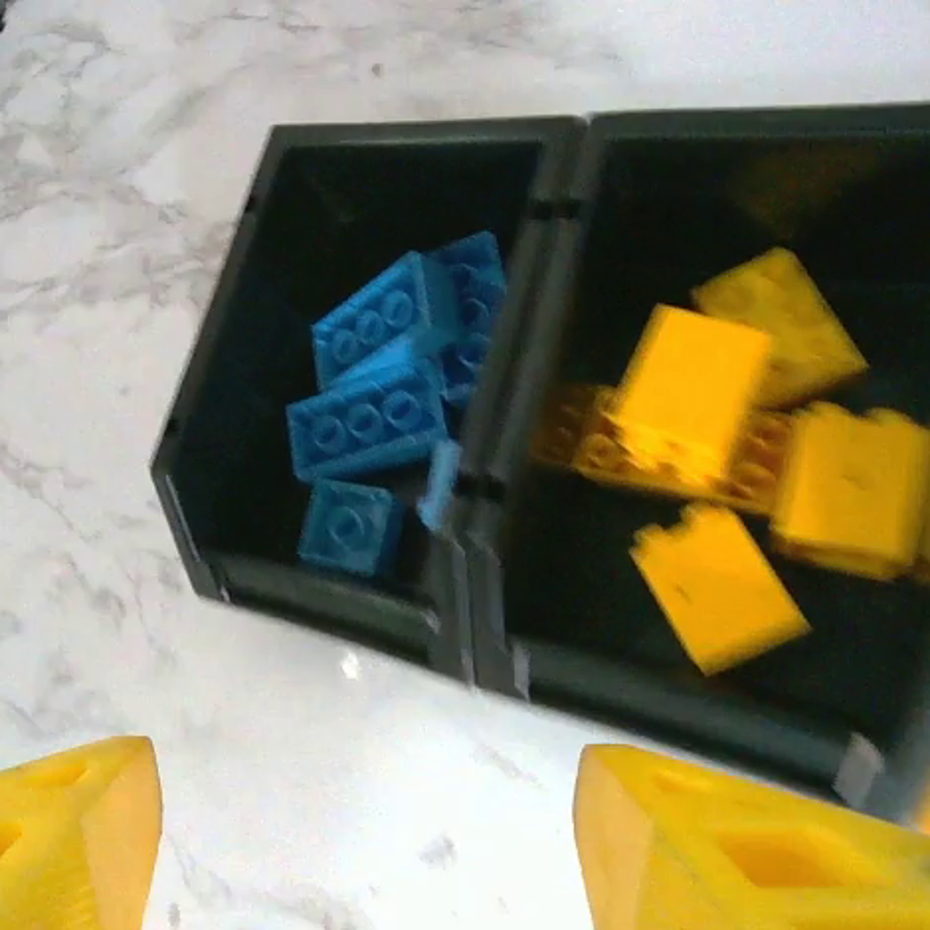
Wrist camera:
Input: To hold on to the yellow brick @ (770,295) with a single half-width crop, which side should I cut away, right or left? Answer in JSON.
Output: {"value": "left"}
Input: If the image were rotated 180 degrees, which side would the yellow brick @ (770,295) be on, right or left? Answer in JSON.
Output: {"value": "left"}
